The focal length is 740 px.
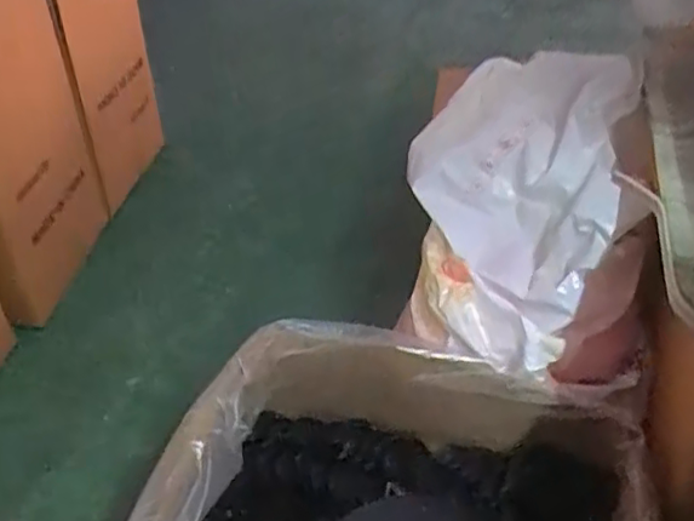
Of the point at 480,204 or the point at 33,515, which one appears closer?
the point at 480,204

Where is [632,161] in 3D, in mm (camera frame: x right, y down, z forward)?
(414, -143, 1083)

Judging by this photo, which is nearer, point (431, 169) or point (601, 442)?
point (601, 442)

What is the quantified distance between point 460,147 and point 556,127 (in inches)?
5.72

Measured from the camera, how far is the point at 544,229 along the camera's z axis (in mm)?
1028

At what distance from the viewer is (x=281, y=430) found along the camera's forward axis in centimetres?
104.1

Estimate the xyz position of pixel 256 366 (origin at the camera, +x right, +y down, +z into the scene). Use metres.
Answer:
(-0.116, 0.136, 0.951)

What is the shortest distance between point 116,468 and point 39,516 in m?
0.15

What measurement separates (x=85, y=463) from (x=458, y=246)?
807mm

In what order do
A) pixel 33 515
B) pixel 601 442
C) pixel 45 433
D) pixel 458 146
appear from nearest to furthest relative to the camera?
pixel 601 442 < pixel 458 146 < pixel 33 515 < pixel 45 433

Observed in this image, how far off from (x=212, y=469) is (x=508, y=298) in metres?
0.44

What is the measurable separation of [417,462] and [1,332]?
0.92m

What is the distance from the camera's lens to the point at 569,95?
1.06m

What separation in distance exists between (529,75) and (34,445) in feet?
3.55

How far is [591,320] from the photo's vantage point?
941 mm

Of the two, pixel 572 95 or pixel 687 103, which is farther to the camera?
pixel 572 95

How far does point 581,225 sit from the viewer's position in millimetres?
914

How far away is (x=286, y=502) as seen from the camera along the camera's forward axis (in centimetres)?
95.5

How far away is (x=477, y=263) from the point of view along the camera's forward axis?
106.8cm

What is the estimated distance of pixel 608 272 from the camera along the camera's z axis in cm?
92.2

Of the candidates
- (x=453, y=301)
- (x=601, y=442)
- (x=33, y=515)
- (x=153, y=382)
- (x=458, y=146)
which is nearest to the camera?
(x=601, y=442)

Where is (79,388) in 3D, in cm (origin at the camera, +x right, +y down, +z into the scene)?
(-54.5, 26.0, 150.8)

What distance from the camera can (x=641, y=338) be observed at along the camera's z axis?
0.99 meters
